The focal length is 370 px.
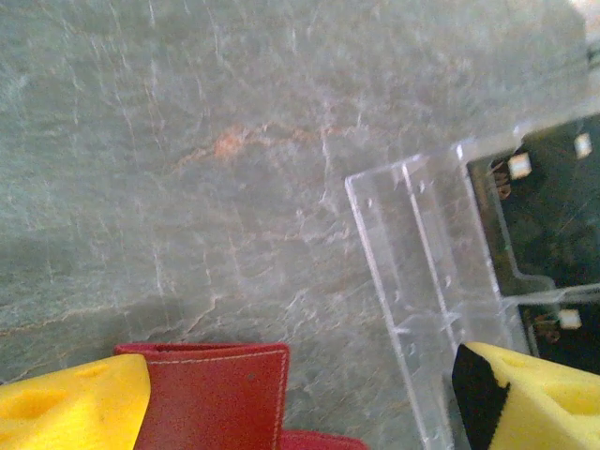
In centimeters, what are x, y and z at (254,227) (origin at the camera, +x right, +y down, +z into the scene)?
(-2.0, 0.1, 18.1)

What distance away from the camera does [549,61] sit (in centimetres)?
44.9

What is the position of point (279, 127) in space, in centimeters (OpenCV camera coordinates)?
(-0.8, -5.2, 19.6)

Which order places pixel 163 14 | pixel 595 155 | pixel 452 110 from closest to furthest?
pixel 163 14
pixel 595 155
pixel 452 110

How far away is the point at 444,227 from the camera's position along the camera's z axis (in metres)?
0.222

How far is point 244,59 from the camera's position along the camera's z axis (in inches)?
7.39

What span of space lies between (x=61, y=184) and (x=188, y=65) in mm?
78

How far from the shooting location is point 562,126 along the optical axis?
20.2 cm

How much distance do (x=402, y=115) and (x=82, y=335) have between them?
23.3cm

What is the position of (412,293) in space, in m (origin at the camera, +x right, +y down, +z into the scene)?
(0.078, 0.045, 0.245)

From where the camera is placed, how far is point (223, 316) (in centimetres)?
16.7

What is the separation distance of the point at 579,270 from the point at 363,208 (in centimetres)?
12.4

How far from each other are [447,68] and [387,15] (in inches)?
2.99

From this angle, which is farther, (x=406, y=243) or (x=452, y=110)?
(x=452, y=110)

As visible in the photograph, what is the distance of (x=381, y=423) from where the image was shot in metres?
0.219

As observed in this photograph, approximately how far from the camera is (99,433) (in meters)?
0.073

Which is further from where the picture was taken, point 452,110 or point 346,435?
point 452,110

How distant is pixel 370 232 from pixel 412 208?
0.094ft

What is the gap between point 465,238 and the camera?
221 mm

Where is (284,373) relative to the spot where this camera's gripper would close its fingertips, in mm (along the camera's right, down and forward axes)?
(-6, 32, 73)

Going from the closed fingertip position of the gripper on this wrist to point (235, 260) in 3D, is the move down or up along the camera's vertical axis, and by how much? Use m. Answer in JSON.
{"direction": "up", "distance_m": 0.019}

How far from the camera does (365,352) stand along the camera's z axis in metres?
0.217

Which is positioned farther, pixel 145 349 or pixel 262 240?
pixel 262 240

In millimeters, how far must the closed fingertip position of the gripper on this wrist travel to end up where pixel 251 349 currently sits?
68

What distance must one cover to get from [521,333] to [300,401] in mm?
152

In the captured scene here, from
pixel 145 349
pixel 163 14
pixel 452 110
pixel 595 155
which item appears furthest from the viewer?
pixel 452 110

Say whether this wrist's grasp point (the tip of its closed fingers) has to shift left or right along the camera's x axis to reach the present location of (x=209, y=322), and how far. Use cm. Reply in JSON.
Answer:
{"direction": "left", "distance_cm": 3.9}
